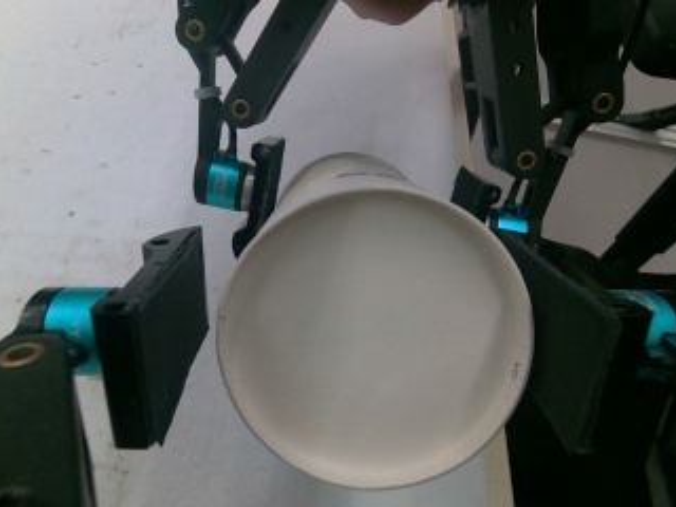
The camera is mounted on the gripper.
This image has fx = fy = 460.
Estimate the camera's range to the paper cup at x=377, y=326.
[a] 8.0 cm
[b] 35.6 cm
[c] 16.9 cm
[a]
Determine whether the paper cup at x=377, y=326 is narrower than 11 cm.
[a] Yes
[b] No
[a]
